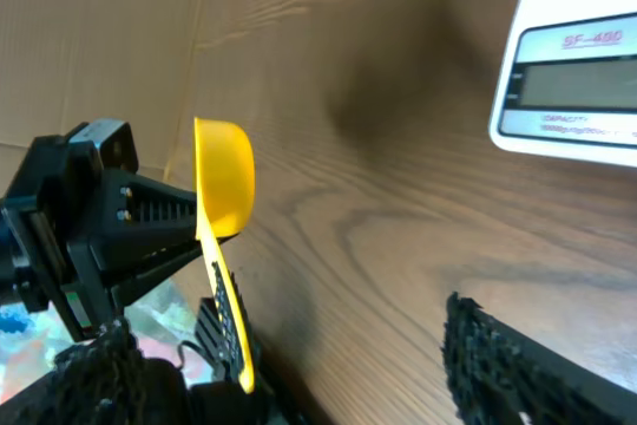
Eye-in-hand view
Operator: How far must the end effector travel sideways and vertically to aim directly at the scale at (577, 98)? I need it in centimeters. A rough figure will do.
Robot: Right by 14 centimeters, then up by 5 centimeters.
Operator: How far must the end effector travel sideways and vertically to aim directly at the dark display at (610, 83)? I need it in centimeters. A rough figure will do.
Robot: Right by 14 centimeters, then up by 5 centimeters.
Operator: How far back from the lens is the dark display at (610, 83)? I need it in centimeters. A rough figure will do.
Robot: 17 centimeters.
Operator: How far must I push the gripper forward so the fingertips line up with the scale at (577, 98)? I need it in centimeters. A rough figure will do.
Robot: 11 centimeters.
